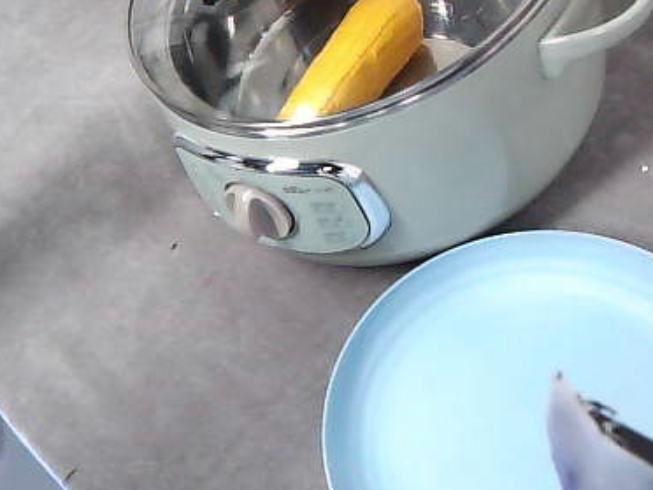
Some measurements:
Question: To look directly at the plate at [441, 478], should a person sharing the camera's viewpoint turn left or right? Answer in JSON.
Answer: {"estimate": "right"}

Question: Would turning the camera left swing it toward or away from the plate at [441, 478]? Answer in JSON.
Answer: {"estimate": "away from"}

